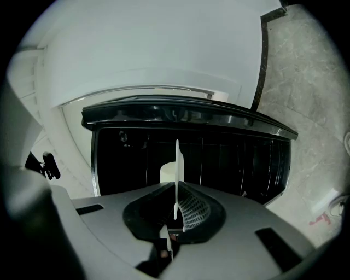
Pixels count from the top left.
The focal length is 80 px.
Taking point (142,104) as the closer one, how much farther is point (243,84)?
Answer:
Close to 321 mm.
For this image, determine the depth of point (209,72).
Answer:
It's 467 mm away.
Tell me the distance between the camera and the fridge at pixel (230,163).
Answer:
The depth is 537 mm.
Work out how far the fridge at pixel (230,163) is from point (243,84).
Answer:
About 665 mm, straight-line.
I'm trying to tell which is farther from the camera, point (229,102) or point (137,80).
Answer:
point (229,102)
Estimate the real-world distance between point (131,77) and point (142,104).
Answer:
My estimate is 561 mm.
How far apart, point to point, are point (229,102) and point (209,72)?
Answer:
~294 mm
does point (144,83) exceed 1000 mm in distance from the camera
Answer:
nope
